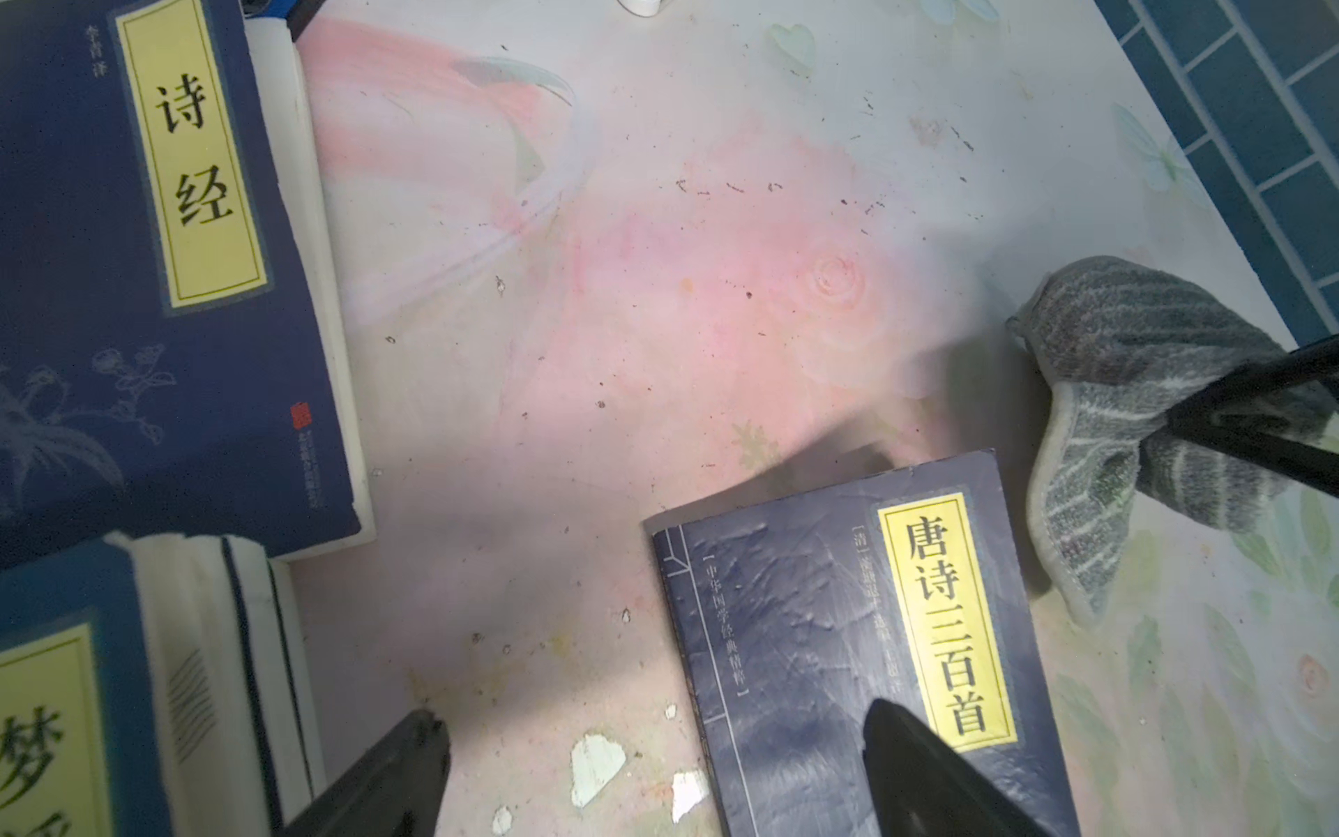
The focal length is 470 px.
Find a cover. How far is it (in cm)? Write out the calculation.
Position in the image: (811, 653)
Opposite edges: (698, 718), (1035, 642)
Size in pixels = √((1035 − 698)² + (718 − 642)²) = 345 px
Actual size ≈ 12.6 cm
Distance from the camera = focal length × actual size / size in pixels = 470 × 12.6 / 345 = 17.2 cm
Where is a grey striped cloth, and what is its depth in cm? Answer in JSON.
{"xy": [1130, 434], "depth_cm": 19.8}
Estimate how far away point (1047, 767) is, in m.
0.169
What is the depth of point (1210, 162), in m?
0.427
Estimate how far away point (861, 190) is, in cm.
26.8
